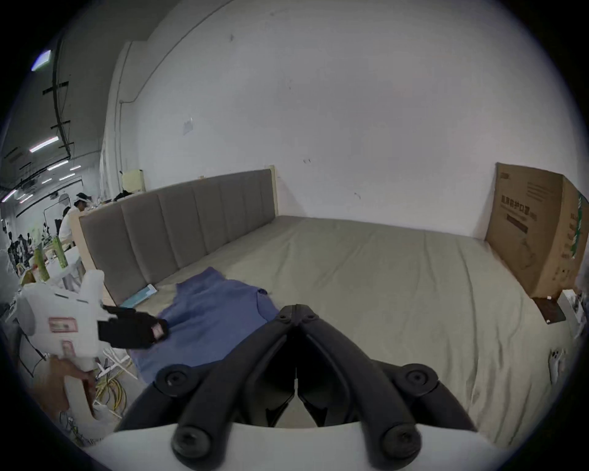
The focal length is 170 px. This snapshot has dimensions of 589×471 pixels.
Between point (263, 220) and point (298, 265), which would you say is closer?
point (298, 265)

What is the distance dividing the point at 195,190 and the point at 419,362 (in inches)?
36.73

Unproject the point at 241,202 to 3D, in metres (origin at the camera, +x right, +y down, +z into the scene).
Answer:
(-0.296, -0.186, 0.940)

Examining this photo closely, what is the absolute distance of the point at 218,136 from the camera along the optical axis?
1299 millimetres

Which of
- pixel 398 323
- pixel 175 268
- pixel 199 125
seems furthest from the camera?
pixel 199 125

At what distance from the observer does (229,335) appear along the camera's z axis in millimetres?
352

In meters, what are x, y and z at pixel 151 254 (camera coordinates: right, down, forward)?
(-0.548, 0.070, 0.519)

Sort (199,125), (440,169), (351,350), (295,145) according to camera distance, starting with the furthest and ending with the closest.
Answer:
(199,125) > (295,145) > (440,169) > (351,350)

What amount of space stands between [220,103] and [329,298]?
1691 millimetres

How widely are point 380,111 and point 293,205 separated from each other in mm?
853

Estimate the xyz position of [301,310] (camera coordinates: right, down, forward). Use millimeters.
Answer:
(4, 45, 100)

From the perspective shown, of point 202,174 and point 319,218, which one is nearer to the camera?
point 319,218

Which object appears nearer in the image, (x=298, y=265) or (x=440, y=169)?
(x=298, y=265)

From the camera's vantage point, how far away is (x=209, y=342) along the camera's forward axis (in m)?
0.331

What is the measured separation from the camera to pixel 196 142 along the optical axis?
1448mm

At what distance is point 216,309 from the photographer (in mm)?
436

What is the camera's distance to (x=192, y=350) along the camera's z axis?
302 millimetres

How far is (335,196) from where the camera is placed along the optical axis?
107.1cm

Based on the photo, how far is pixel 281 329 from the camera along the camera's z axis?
0.262ft

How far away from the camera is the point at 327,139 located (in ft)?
3.118

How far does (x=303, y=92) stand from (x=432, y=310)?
1284 millimetres

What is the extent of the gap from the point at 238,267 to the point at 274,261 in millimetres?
140

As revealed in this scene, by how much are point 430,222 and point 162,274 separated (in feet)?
4.585
